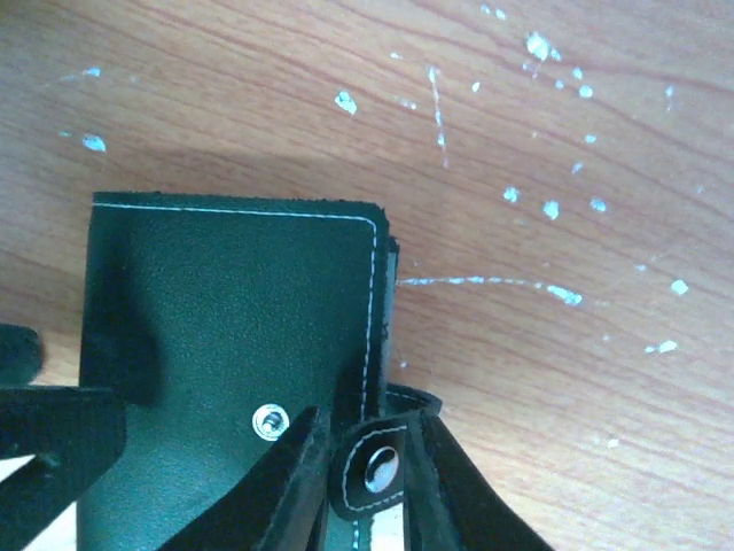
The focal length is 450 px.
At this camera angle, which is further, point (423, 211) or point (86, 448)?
point (423, 211)

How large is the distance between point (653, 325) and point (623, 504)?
0.055m

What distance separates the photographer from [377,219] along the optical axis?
0.317ft

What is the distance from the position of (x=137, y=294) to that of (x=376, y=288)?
0.056 meters

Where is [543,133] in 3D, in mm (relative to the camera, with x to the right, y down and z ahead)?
(49, -39, 124)

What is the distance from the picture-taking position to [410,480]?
8.6 cm

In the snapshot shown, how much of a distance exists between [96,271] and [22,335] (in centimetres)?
3.7

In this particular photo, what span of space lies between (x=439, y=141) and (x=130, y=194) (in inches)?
3.11

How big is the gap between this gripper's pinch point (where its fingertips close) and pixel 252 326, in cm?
3.4

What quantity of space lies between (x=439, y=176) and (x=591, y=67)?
0.171ft

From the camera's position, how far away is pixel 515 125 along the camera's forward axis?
0.124m

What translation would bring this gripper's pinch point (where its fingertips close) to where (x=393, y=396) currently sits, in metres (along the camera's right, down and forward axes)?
(0.006, 0.002, 0.029)

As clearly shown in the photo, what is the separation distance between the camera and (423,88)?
4.79 inches

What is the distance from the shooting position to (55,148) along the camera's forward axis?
0.388 ft

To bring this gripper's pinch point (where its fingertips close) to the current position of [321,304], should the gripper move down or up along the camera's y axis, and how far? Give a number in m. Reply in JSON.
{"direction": "up", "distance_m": 0.026}

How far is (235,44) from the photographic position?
118 mm

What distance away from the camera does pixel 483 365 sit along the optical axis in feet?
0.423

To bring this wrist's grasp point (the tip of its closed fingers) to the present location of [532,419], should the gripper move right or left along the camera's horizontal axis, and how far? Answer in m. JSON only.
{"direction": "right", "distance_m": 0.047}

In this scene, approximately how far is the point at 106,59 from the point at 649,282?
16.3cm

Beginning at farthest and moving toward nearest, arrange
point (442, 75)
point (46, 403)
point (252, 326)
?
1. point (442, 75)
2. point (252, 326)
3. point (46, 403)

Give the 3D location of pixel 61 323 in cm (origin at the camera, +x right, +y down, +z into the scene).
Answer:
(-8.4, 1.4, 12.2)

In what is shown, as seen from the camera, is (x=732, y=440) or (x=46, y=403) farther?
(x=732, y=440)

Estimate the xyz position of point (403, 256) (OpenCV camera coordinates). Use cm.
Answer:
(1.0, -0.5, 12.5)

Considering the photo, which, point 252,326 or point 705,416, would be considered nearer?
point 252,326

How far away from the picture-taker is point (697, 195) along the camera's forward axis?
128mm

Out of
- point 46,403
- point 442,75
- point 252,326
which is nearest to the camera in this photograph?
point 46,403

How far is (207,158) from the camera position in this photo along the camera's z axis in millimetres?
120
